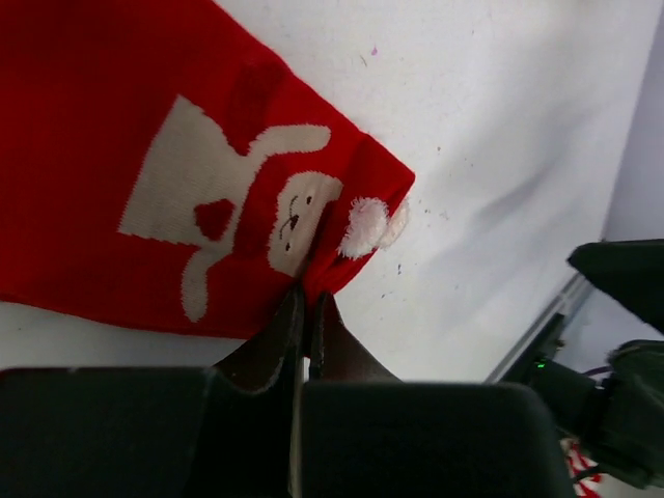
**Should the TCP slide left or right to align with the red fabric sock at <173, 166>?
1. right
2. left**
2. left

